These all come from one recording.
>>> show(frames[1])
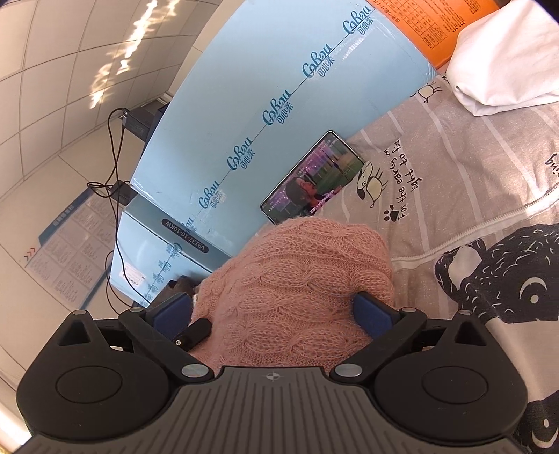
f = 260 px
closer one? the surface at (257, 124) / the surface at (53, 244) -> The surface at (257, 124).
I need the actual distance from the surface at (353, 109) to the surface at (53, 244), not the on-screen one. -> 259.6 cm.
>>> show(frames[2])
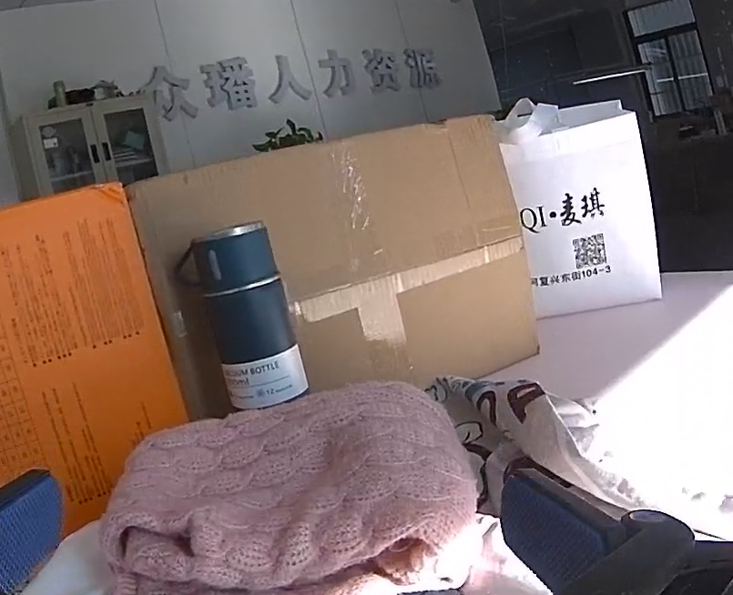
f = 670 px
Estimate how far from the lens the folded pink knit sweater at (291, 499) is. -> 36.0 cm.
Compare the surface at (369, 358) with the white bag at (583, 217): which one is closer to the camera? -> The surface at (369, 358).
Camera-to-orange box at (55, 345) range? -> 52.1 cm.
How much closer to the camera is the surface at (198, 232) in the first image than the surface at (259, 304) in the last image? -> 7.9 cm.
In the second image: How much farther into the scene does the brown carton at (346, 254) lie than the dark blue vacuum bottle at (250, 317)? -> 12.9 cm.
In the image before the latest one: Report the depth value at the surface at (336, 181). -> 34.6 cm.
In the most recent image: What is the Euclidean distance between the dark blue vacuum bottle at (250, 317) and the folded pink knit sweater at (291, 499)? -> 20.9 cm.
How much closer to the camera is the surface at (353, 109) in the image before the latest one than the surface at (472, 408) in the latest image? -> 18.5 cm.
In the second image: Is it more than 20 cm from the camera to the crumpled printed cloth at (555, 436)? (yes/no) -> Yes.
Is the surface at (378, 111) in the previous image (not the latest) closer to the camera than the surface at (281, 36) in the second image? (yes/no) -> Yes.
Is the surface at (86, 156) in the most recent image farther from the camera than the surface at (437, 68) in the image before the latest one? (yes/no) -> Yes.
